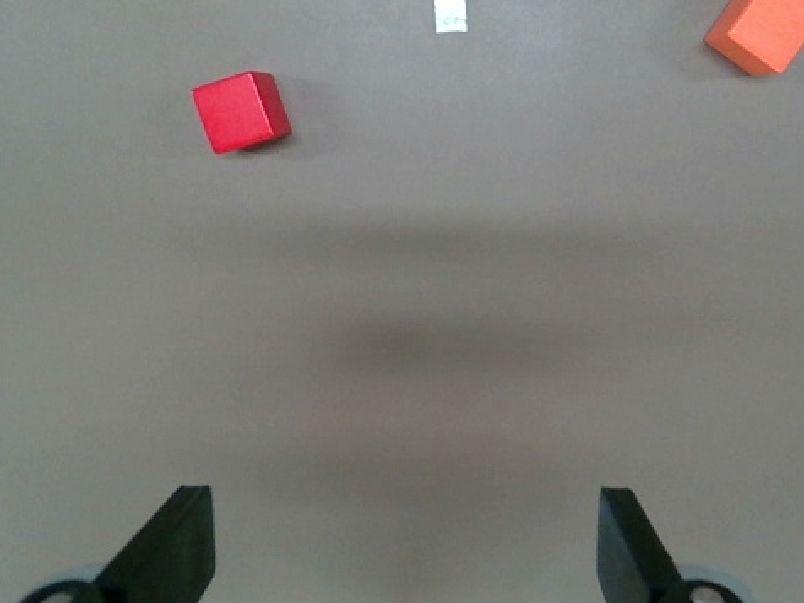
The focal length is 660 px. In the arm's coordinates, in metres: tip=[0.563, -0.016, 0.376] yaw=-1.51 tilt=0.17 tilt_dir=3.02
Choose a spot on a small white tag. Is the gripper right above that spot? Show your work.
Small white tag: at (450, 4)
Where the gripper would land: (450, 212)
Gap right in the picture ~ 0.003 m
Gap up in the picture ~ 0.161 m
Picture right, in the arm's axes = (cos(yaw), sin(yaw)) = (cos(-1.51), sin(-1.51)) = (0.061, -0.998)
Picture up, in the arm's axes = (-sin(yaw), cos(yaw)) = (0.998, 0.061)
Move = gap right * picture right + gap up * picture up = 0.003 * (0.061, -0.998) + 0.161 * (0.998, 0.061) = (0.161, 0.007) m
Goal = tip + move = (0.563, -0.016) + (0.161, 0.007) = (0.724, -0.009) m
Length of the move = sqrt(0.161**2 + 0.007**2) = 0.161 m
Lined up (within 0.02 m)? 0.161 >= 0.02, so no
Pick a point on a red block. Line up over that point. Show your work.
Red block: at (239, 108)
Where the gripper would land: (450, 212)
Gap right in the picture ~ -0.151 m
Gap up in the picture ~ 0.087 m
Picture right, in the arm's axes = (cos(yaw), sin(yaw)) = (cos(-1.51), sin(-1.51)) = (0.061, -0.998)
Picture up, in the arm's axes = (-sin(yaw), cos(yaw)) = (0.998, 0.061)
Move = gap right * picture right + gap up * picture up = -0.151 * (0.061, -0.998) + 0.087 * (0.998, 0.061) = (0.078, 0.156) m
Goal = tip + move = (0.563, -0.016) + (0.078, 0.156) = (0.641, 0.140) m
Length of the move = sqrt(0.078**2 + 0.156**2) = 0.174 m
Lined up to begin with (within 0.02 m)? 0.174 >= 0.02, so no
